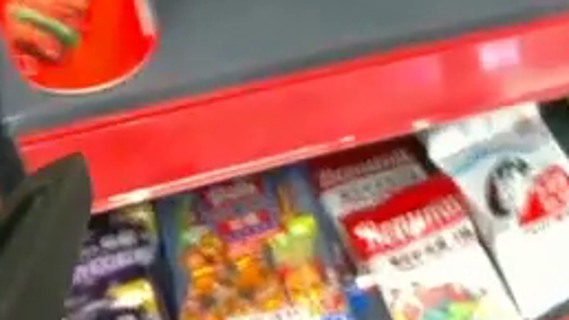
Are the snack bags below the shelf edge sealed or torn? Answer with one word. Sealed
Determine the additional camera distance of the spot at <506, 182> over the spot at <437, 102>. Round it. 39 cm
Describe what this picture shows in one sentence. A blurry close view of a grey shelf with a red front edge, a red container on top at the left, colourful snack packets below, and a dark gripper finger at the left side.
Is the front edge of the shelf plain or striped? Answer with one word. Plain
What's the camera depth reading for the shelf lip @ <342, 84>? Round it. 32 cm
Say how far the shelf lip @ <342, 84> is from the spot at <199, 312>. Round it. 40 cm
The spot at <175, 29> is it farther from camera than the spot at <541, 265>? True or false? False
